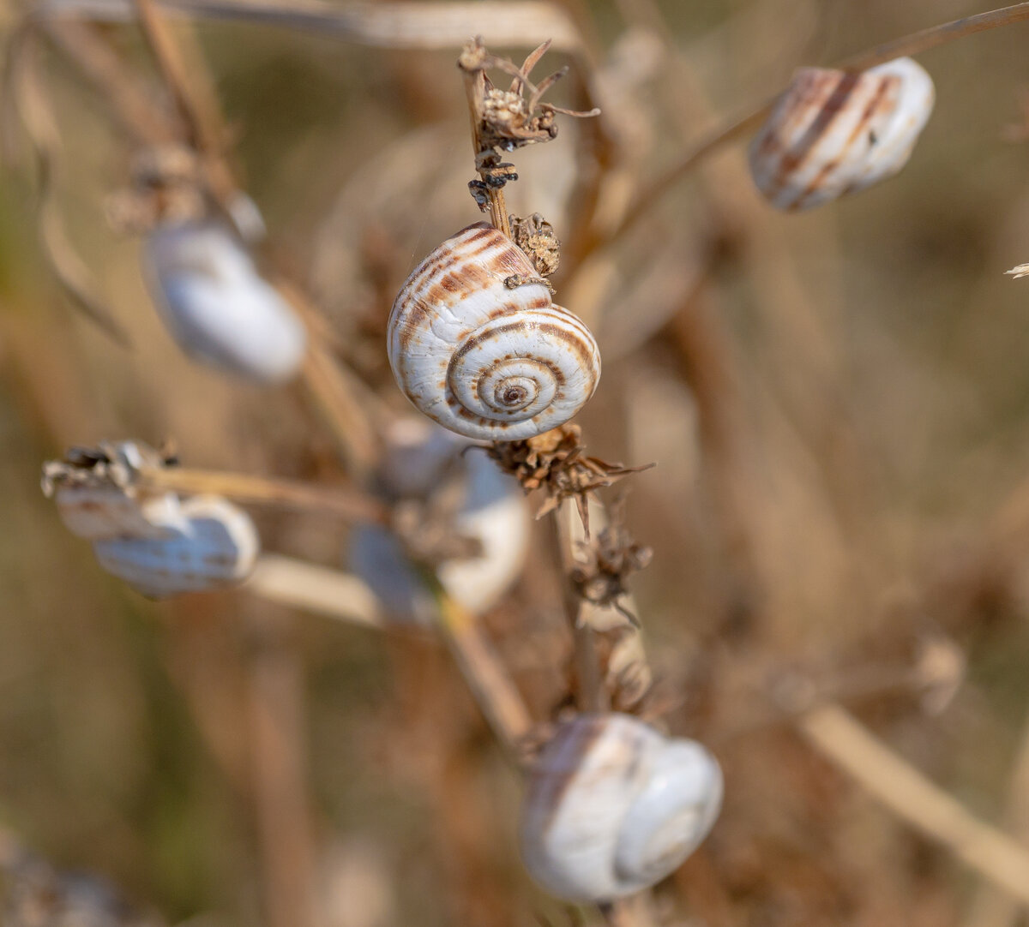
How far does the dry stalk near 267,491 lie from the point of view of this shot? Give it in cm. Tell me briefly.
Close to 12.0 cm.
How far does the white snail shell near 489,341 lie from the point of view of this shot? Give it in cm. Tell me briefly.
Close to 9.4 cm.
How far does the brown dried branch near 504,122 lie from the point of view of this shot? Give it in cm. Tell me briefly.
Close to 9.3 cm.
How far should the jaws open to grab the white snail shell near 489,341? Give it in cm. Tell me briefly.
Somewhere near 1.4 cm.
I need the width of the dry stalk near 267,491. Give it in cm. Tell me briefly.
0.2 cm
